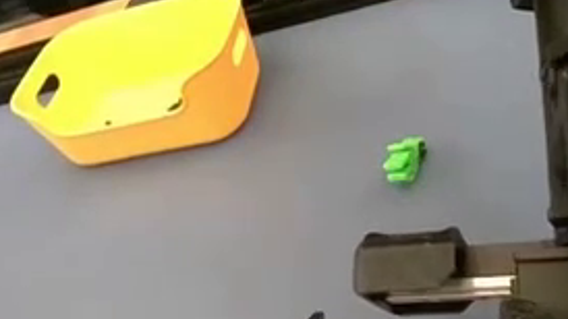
The distance from the green trinket at pixel [405, 158] to the surface at [405, 218] is 3.2cm.
Seen from the camera, the surface at [54, 255] lies at a depth of 40.3cm.
The surface at [243, 282] appears at a camera distance of 33.0cm.
The camera is separated from the surface at [316, 303] by 30.4cm.
